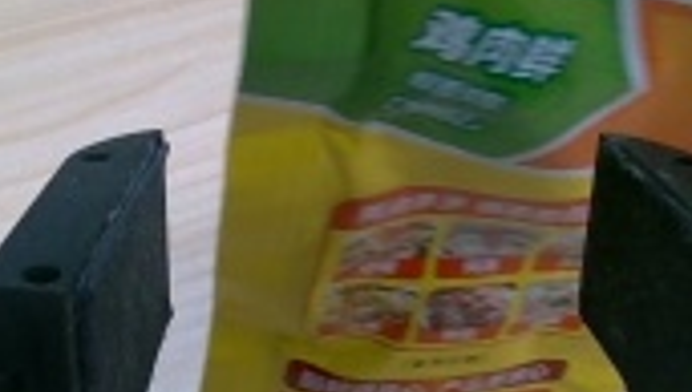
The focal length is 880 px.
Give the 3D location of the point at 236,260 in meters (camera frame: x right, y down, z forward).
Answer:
(-0.017, 0.010, 0.135)

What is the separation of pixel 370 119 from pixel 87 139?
13.9 cm

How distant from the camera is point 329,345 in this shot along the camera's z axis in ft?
0.475

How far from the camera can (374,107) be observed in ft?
0.383

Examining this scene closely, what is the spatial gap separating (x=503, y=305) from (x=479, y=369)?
17 mm

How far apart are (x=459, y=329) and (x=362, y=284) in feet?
0.071

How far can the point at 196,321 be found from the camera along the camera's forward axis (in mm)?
208

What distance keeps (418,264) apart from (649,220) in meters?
0.045

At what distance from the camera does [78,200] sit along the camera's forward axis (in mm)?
89

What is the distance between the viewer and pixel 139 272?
0.094 m

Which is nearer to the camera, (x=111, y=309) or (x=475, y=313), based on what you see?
(x=111, y=309)

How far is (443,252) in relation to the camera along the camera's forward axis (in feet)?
0.443

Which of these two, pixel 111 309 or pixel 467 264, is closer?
pixel 111 309

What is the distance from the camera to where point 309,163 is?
0.122 metres

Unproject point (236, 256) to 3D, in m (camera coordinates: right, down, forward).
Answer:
(-0.017, 0.009, 0.134)

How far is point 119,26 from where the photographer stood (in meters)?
0.268

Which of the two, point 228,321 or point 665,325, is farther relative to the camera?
point 228,321
